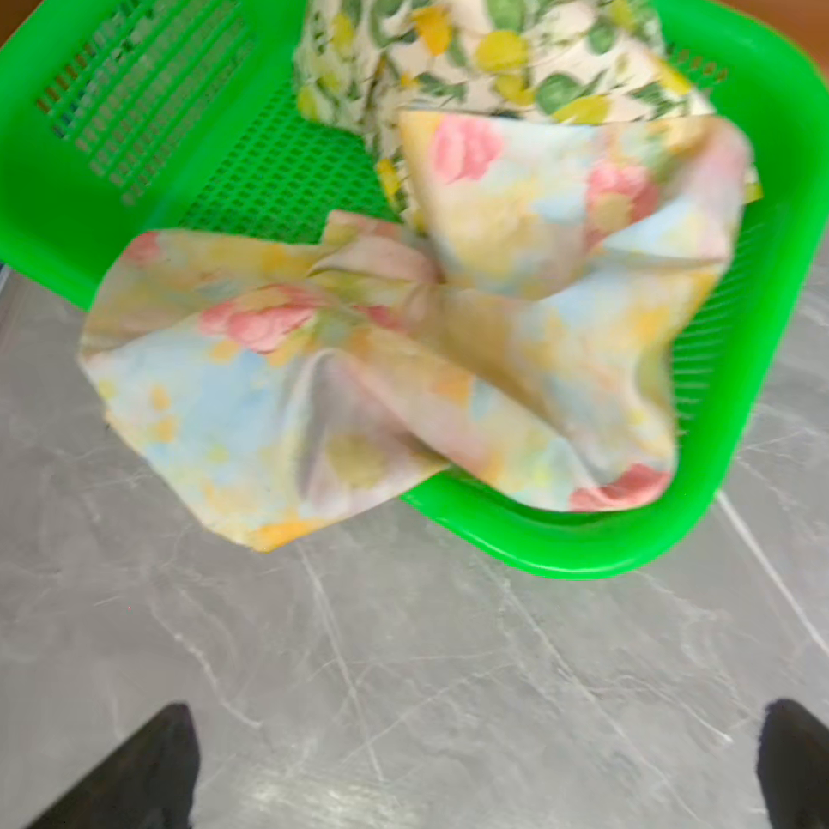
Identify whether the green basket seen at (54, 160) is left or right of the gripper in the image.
left
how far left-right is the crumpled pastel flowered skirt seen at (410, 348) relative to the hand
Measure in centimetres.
left 2.3 cm
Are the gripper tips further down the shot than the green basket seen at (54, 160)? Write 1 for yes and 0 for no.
1
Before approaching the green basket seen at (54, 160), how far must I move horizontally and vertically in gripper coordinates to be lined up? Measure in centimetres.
left 21.8 cm; up 6.0 cm
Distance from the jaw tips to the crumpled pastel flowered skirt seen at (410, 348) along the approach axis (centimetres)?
approx. 12.7 cm
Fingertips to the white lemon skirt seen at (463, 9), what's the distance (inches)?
approx. 9.2 in
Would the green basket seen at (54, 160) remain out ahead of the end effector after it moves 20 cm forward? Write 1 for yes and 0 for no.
1
